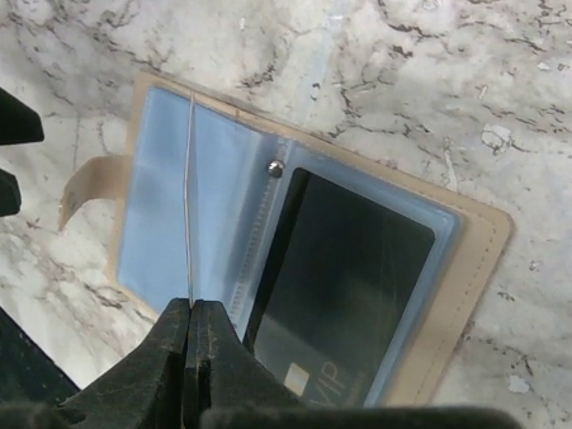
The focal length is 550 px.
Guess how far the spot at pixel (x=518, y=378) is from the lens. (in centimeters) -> It's about 17.0 centimeters away.
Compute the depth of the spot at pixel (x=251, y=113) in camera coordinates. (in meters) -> Its depth is about 0.207 meters.
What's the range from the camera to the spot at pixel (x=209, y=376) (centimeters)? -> Depth: 8.7 centimeters.
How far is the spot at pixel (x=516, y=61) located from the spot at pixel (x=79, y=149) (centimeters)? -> Close to 20.2 centimeters.
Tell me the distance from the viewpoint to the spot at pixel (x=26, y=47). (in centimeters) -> 28.5 centimeters or so.
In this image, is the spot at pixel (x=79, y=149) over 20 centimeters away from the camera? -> Yep.
